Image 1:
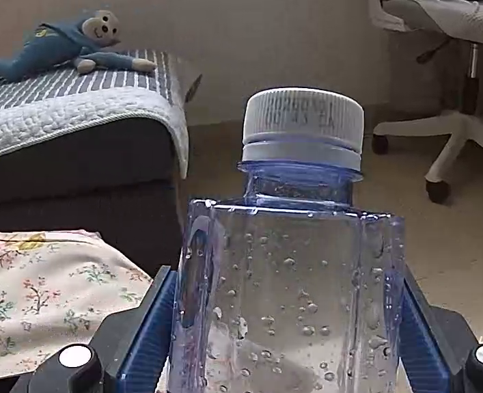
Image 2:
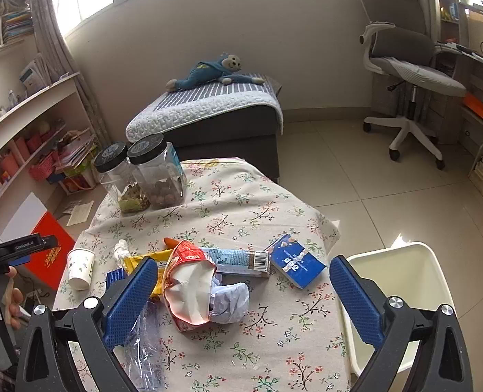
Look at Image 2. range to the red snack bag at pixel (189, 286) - 23.8cm
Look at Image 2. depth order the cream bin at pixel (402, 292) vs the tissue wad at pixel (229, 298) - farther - the cream bin
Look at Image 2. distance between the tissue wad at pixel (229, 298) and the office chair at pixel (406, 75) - 102.0cm
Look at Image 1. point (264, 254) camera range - 9.3cm
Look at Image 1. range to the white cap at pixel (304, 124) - 10.2cm
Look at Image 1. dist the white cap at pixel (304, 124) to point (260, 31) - 121.2cm
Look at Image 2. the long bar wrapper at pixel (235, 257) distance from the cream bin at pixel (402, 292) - 39.7cm
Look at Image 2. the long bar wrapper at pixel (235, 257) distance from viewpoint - 30.4cm
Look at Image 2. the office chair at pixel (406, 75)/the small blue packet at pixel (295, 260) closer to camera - the small blue packet
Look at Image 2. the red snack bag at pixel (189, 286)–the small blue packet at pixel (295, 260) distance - 17.1cm
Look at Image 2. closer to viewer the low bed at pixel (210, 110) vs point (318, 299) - point (318, 299)
